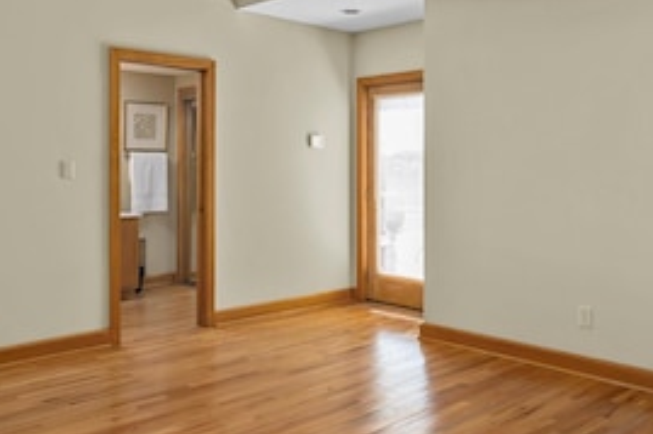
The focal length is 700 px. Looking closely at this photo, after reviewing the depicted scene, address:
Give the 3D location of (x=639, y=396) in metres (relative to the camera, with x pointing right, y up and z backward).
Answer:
(1.73, -0.98, -4.14)

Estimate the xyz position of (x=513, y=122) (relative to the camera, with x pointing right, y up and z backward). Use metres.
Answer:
(1.25, 0.66, -4.80)

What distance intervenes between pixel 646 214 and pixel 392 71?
276 cm

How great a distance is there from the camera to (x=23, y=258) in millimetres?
4483

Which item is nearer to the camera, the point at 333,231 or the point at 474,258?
the point at 474,258

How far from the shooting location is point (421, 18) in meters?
5.97

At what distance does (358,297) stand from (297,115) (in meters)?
1.85

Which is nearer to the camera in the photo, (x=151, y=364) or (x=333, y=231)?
(x=151, y=364)

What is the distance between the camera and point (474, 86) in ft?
16.3

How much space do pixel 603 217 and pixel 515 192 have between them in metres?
0.60

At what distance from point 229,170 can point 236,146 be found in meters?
0.22

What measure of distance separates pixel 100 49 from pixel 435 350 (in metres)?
3.18

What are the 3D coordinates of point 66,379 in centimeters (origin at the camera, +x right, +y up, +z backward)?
(-160, -98, -423)

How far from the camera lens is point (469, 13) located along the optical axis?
16.2 ft

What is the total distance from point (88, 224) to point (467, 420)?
280 centimetres

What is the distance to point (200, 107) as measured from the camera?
5.49 m

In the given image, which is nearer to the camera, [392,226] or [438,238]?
[438,238]

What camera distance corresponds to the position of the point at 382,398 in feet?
13.1

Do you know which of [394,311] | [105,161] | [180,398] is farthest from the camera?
[394,311]

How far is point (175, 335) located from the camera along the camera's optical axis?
5383 millimetres

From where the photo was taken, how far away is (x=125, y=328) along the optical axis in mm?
5606

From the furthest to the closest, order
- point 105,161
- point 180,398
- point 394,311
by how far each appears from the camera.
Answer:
point 394,311 → point 105,161 → point 180,398

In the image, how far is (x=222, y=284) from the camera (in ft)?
18.6
